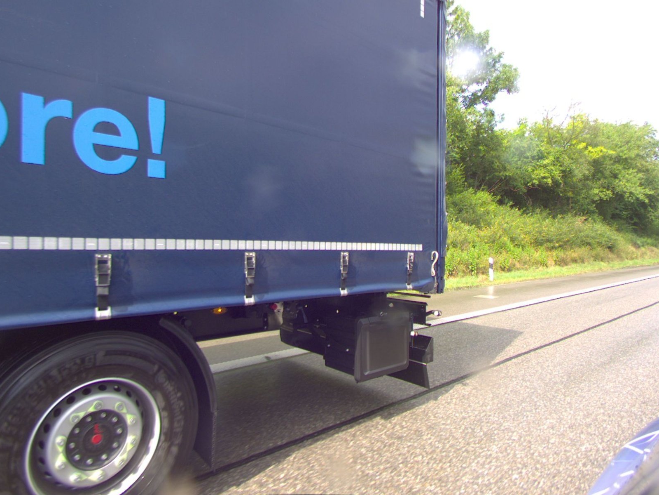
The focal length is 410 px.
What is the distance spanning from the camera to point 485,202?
101 ft

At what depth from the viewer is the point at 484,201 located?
101ft

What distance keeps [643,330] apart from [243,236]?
805cm

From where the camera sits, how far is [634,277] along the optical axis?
1948 centimetres

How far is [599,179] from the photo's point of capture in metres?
47.6

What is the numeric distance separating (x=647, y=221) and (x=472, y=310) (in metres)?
79.2

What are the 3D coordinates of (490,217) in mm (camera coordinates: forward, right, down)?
(29755, 11423, -2056)

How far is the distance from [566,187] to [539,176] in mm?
8497

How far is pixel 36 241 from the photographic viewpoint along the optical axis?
5.29 feet

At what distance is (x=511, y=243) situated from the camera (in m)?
26.0

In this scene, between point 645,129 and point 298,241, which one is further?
point 645,129

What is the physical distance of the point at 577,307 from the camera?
9.94 m

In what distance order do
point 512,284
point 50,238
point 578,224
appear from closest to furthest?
point 50,238 < point 512,284 < point 578,224

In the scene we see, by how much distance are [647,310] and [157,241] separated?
1119 cm

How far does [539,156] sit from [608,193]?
545 inches

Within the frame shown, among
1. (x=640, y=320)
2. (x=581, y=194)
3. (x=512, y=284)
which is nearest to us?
(x=640, y=320)

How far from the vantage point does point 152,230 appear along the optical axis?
73.8 inches

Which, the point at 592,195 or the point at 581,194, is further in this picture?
the point at 581,194

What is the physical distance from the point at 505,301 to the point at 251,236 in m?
9.98

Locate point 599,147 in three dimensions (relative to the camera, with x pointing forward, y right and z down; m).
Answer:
(45.91, 29.30, -10.51)

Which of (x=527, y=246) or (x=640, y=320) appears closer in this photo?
(x=640, y=320)

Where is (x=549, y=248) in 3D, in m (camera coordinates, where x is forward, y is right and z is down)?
(30.23, 15.73, 0.02)

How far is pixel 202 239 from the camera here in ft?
6.97
